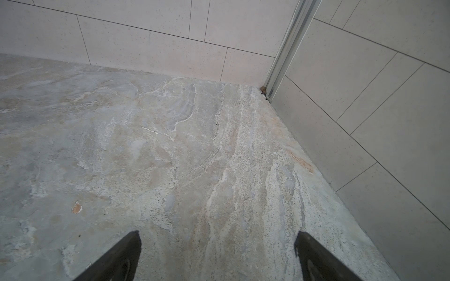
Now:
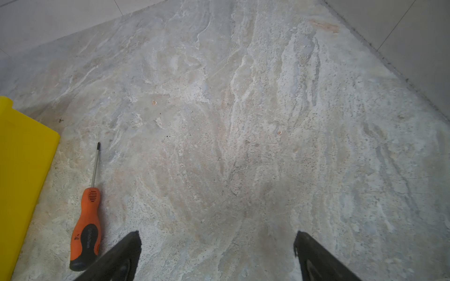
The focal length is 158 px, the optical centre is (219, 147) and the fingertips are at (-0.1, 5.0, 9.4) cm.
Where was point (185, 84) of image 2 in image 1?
[143, 188]
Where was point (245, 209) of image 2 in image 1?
out of view
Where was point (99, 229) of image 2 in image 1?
out of view
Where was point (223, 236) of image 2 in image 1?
out of view
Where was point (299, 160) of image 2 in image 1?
out of view
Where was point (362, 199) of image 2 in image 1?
out of view
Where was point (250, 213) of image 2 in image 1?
out of view
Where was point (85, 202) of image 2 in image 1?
out of view
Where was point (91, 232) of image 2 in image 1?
out of view
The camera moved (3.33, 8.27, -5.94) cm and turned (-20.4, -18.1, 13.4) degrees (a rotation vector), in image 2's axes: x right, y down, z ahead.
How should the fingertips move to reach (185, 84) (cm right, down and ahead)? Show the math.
In image 1: (143, 188)
Lens distortion: small, but non-square pixels can throw off triangulation
Depth ~ 25.7 cm
Right of the camera ~ -5.4 cm
Down from the camera ~ -9.5 cm
From the fingertips = (right, down, depth) - fingertips = (-5.4, -9.5, 25.7) - (-0.1, 5.0, 9.4) = (-5.3, -14.5, 16.3) cm
If I closed now, would that point be between the fingertips? no
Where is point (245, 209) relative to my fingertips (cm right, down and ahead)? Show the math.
In image 1: out of view, so can't triangulate
Depth ~ 16.9 cm
Right of the camera ~ 2.9 cm
Down from the camera ~ 6.2 cm
From the fingertips = (right, down, depth) - fingertips = (2.9, 6.2, 16.9) - (-0.1, 5.0, 9.4) = (3.0, 1.2, 7.5) cm
If I closed now, would that point be between the fingertips? no
